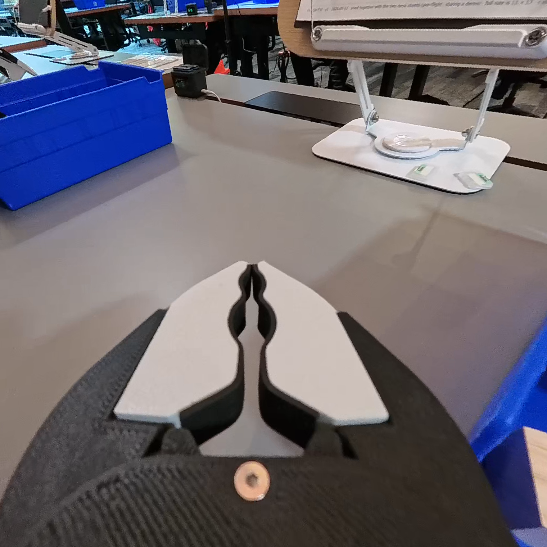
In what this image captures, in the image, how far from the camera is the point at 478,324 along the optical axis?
0.23 m

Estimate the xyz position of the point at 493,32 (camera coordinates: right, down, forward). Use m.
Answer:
(0.171, -0.189, 0.247)

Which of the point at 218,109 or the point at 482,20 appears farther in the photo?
the point at 218,109

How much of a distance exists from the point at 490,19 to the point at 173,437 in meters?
0.37

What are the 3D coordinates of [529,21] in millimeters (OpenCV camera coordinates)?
(198, -197, 248)

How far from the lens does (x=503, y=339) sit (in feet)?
0.71

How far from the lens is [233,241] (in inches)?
12.02

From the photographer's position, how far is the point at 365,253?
0.29 meters

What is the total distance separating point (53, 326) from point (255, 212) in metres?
0.23

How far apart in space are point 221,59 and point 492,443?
327.5 centimetres

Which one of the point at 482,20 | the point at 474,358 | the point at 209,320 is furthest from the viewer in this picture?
the point at 482,20

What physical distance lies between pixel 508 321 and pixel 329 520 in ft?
0.80

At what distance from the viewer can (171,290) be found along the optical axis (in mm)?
260

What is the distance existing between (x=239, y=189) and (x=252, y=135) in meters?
0.18

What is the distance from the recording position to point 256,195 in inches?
14.51

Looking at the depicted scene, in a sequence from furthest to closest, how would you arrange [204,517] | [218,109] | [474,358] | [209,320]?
[218,109]
[474,358]
[209,320]
[204,517]

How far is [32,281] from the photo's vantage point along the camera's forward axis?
27.2cm

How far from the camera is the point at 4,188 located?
1.126 ft

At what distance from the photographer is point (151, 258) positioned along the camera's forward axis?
29.0 centimetres

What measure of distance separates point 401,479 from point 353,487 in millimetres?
12

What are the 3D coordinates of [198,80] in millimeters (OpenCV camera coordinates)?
(-176, -438, 656)

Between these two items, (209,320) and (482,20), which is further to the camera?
(482,20)

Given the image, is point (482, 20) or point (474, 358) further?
point (482, 20)
